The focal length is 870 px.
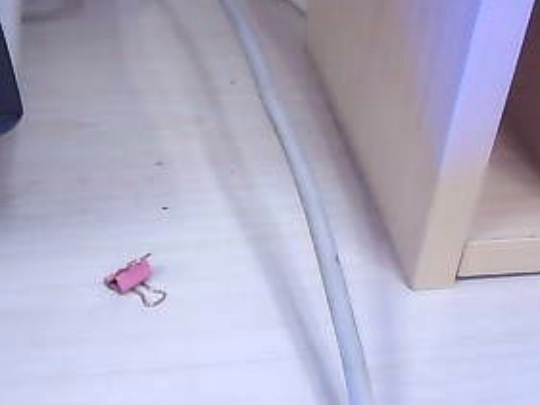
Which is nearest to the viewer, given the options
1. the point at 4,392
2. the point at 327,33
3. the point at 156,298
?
the point at 4,392

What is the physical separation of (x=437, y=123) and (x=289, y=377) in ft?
0.322

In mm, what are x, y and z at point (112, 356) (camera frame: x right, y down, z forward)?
(-53, 52, 288)

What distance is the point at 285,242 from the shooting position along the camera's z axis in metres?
0.346

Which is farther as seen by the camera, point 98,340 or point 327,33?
point 327,33

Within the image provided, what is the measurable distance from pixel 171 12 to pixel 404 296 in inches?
10.31

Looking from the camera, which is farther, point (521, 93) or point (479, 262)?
point (521, 93)

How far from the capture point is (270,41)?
489 mm

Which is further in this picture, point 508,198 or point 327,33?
point 327,33

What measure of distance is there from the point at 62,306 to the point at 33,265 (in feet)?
0.085

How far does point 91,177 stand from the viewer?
37.3 centimetres

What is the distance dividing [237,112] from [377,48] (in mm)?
89

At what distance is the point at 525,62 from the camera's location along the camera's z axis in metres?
0.377

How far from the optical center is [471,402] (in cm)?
28.2

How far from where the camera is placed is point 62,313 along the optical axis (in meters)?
0.303

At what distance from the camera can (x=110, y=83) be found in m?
0.442

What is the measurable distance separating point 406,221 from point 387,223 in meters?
0.020

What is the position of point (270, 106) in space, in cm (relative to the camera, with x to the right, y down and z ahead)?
(0.0, -4.4, 40.8)

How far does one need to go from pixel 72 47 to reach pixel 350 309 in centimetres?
25.1

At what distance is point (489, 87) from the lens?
283mm

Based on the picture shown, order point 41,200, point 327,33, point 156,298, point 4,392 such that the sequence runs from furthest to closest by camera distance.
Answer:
1. point 327,33
2. point 41,200
3. point 156,298
4. point 4,392

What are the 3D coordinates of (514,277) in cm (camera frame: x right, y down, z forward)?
(9.1, 2.9, 33.5)

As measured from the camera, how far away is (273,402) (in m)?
0.277
